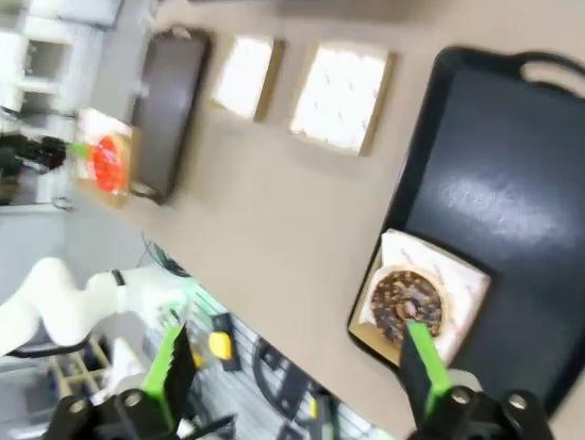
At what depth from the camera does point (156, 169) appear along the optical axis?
0.844m

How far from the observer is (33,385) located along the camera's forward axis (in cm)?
279.1

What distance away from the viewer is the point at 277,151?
600 mm

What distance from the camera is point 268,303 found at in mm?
618

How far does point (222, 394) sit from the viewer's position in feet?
3.064

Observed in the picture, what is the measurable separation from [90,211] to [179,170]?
305.8 cm

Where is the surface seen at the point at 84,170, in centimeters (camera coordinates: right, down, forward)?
(-35.3, -8.4, 58.7)

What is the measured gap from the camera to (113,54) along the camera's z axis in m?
2.918

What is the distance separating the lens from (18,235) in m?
3.440

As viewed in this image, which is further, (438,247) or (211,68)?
(211,68)

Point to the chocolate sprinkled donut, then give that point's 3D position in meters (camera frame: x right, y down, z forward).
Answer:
(405, 304), at (0.129, 0.096, 0.421)

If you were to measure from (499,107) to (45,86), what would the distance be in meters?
3.733

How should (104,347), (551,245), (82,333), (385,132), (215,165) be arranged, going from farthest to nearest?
(104,347)
(82,333)
(215,165)
(385,132)
(551,245)

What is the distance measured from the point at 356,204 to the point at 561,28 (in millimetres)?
345

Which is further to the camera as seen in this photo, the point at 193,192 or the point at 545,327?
the point at 193,192

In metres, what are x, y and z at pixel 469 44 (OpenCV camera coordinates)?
(0.211, -0.209, 0.393)

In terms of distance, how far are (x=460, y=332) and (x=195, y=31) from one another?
2.440 ft

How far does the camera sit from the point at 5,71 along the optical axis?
8.427 feet
